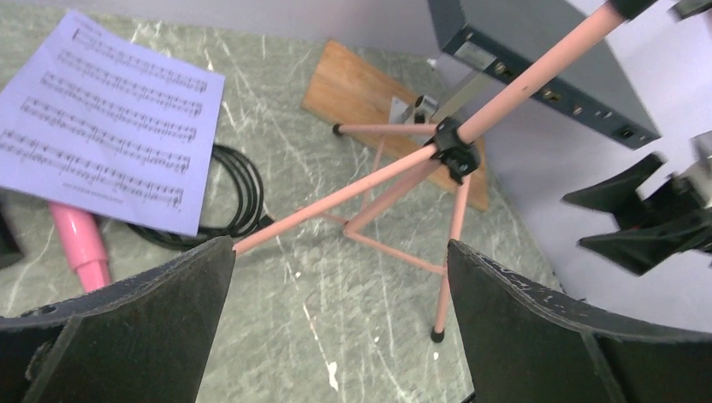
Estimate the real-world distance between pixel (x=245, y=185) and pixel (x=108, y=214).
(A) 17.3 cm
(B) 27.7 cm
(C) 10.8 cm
(A) 17.3 cm
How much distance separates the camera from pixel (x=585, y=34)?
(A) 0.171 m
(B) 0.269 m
(B) 0.269 m
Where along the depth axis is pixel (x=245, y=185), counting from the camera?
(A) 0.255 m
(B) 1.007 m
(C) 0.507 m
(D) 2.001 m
(C) 0.507 m
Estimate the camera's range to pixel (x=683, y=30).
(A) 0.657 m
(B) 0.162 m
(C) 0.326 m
(A) 0.657 m
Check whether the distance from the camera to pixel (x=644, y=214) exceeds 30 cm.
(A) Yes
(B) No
(A) Yes
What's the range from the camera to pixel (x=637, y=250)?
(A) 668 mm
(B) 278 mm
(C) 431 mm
(C) 431 mm
